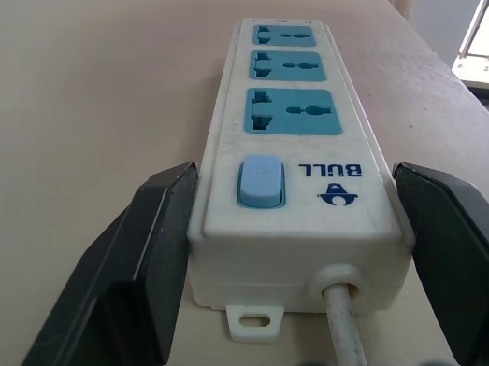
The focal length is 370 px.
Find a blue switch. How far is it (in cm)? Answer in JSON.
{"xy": [260, 182], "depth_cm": 9.4}
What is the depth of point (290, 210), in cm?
9.0
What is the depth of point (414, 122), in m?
0.197
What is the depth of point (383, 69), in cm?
24.9
